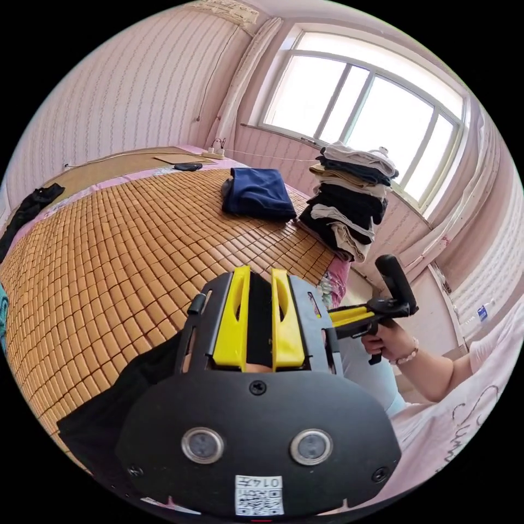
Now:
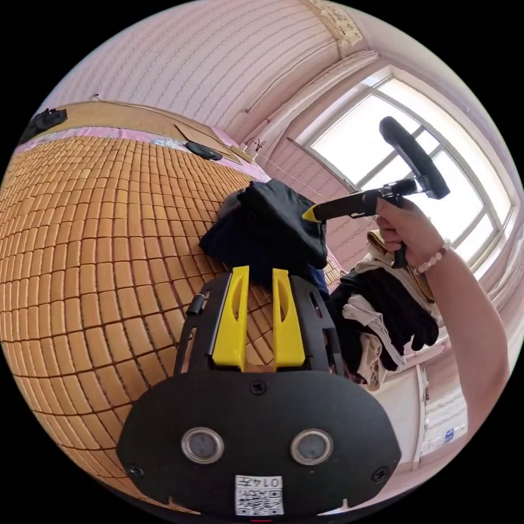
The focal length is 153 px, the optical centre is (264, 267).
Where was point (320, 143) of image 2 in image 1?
[270, 116]
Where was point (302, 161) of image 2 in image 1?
[261, 139]
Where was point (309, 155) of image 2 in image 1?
[265, 130]
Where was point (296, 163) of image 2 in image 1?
[257, 142]
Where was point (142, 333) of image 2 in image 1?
[212, 257]
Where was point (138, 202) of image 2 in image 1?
[173, 212]
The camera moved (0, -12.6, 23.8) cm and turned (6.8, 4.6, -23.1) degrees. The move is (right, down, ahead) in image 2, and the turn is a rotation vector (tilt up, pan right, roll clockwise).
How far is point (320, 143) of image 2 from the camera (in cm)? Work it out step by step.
In image 1: (270, 116)
Lens distortion: too large to triangulate
Estimated depth ~ 146.3 cm
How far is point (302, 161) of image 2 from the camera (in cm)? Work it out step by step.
In image 1: (261, 139)
Lens distortion: too large to triangulate
Estimated depth ~ 162.5 cm
